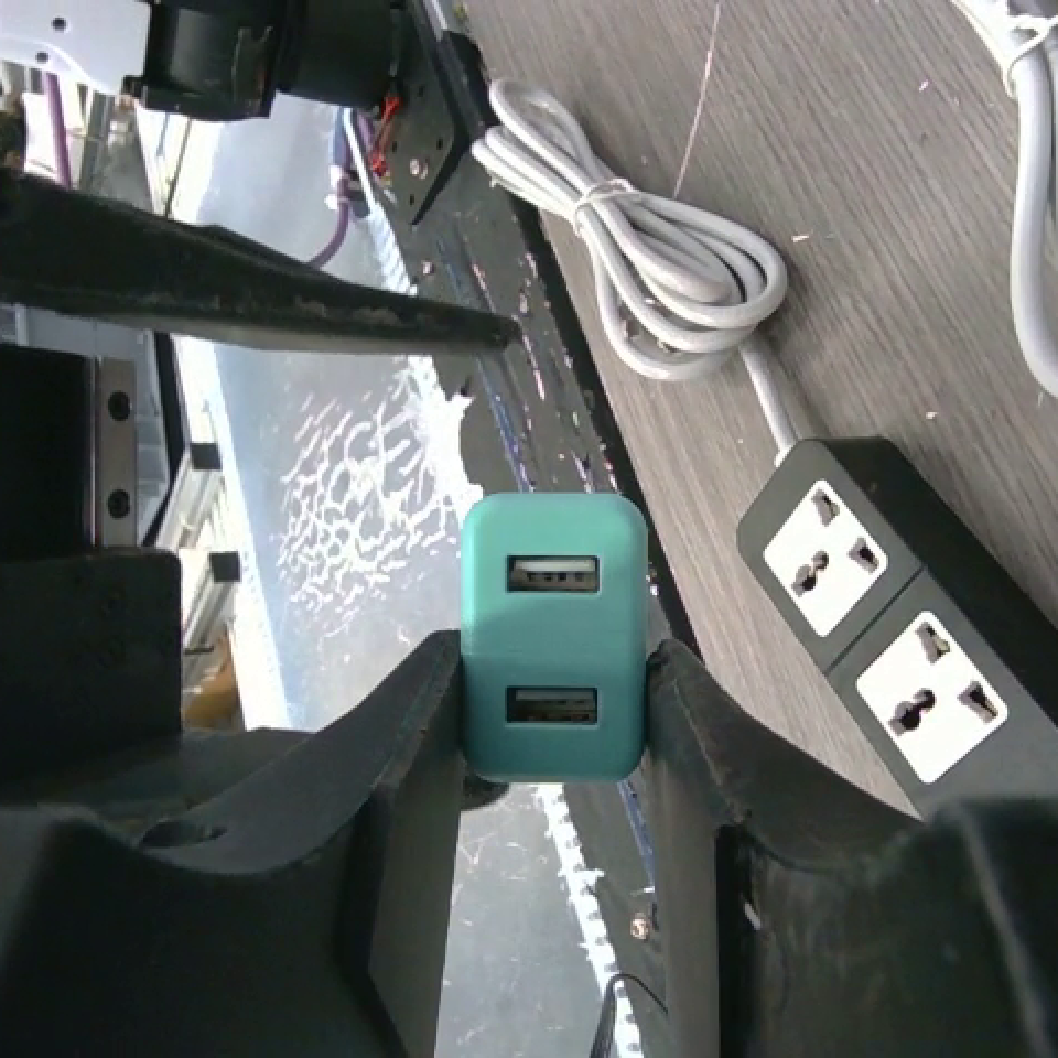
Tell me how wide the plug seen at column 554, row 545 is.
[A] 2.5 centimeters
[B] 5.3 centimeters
A
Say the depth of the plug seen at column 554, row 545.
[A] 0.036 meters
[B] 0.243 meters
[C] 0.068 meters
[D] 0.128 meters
D
